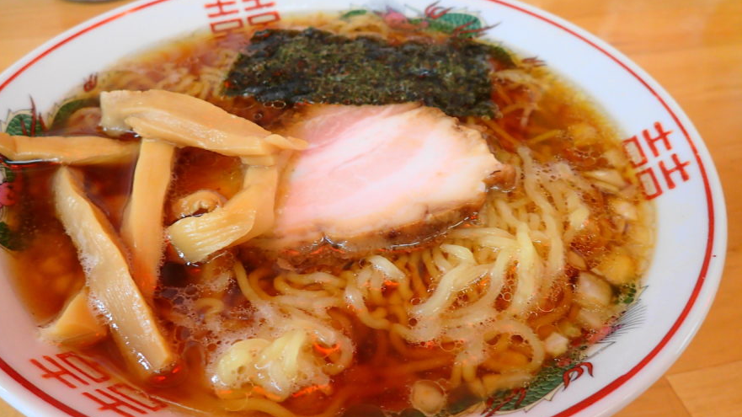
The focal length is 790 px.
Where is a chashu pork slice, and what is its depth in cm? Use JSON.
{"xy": [377, 181], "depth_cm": 21.7}
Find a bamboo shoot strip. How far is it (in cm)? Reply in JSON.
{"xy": [113, 283], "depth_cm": 18.0}
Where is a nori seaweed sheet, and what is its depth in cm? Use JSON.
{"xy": [365, 72], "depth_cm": 25.5}
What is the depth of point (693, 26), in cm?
30.7
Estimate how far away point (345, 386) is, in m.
0.181
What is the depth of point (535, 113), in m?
0.247
